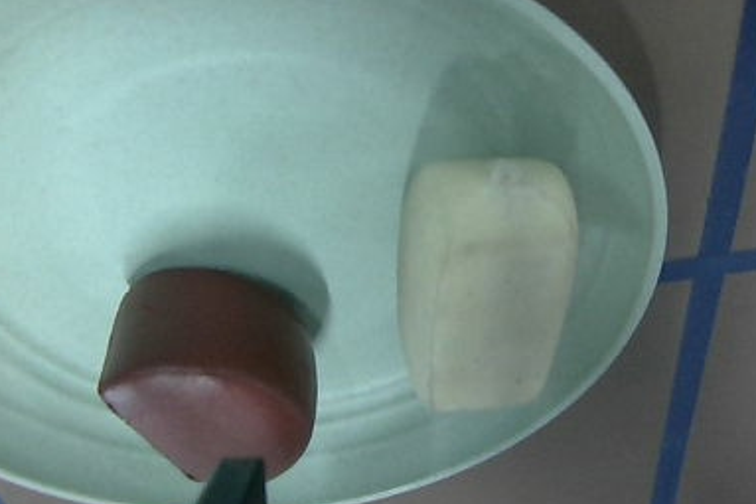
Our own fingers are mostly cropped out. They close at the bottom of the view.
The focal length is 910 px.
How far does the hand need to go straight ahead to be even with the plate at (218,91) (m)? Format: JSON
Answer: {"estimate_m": 0.052}
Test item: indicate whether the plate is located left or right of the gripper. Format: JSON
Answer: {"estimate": "left"}
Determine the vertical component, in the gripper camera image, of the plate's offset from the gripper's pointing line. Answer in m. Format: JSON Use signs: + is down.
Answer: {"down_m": -0.066}
